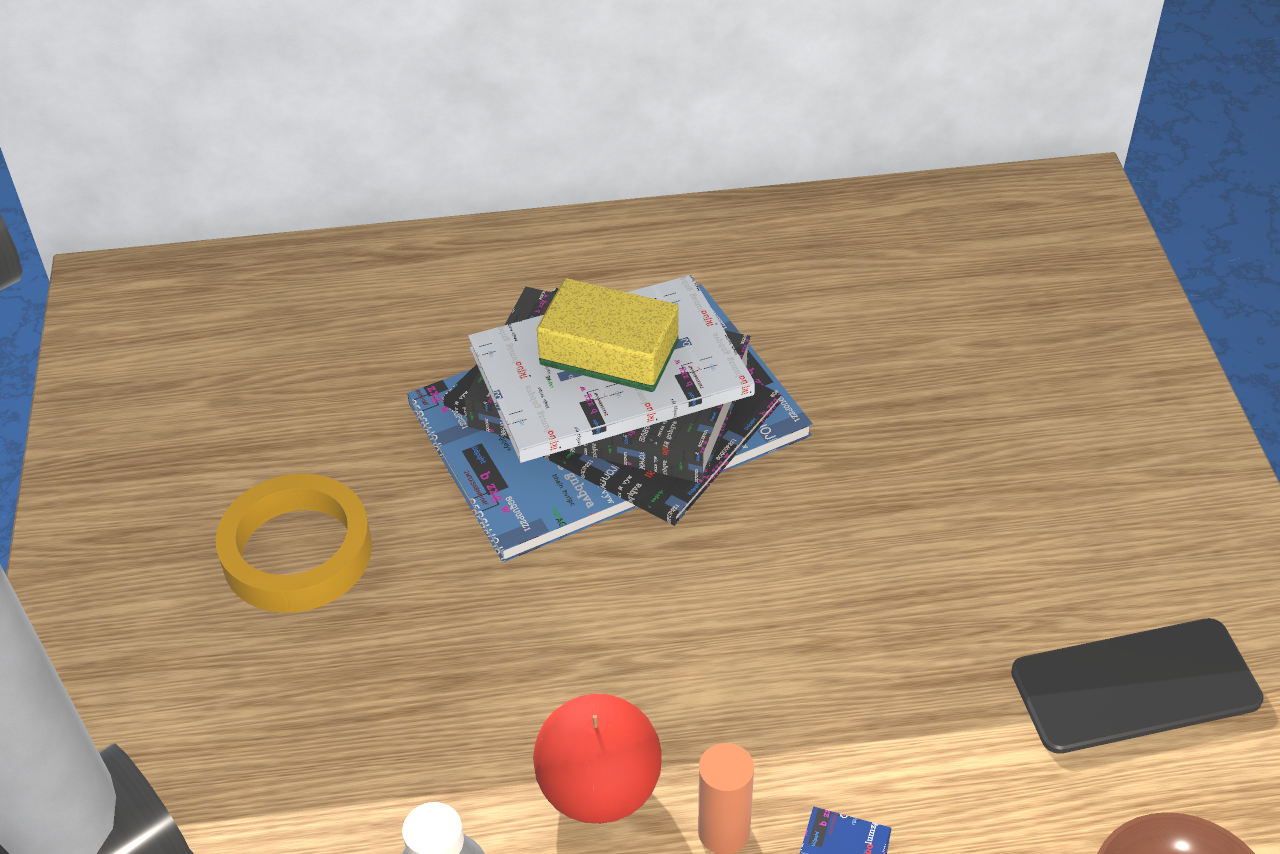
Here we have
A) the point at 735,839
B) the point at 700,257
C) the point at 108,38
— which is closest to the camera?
the point at 735,839

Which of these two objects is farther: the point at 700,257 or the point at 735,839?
the point at 700,257

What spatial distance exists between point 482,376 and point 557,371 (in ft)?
0.18

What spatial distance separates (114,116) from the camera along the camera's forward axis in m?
1.32

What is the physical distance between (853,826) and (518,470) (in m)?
0.36

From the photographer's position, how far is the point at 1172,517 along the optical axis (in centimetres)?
120.6

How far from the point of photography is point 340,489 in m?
1.20

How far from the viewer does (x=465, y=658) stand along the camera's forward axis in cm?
113.6

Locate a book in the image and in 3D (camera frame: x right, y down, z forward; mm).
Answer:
(599, 406), at (-28, -14, 1196)

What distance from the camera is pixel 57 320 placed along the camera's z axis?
1.36m

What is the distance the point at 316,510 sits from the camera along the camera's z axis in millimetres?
1222

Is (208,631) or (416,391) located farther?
(416,391)

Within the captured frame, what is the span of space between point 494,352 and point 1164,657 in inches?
19.68

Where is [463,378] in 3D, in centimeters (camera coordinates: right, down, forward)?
(-13.0, -3.6, 127.7)

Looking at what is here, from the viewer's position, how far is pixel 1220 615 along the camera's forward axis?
1.15 meters

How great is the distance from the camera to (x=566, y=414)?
1192 millimetres

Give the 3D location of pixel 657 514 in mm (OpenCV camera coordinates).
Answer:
(12, 60, 1194)

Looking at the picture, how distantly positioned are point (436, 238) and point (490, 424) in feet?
0.80
